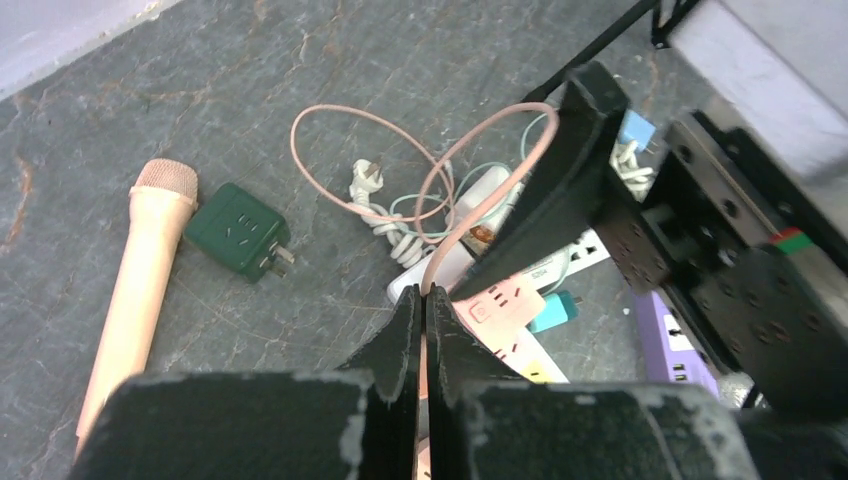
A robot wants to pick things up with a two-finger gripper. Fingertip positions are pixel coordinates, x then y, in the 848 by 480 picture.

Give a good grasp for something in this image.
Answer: [[217, 280], [279, 205]]

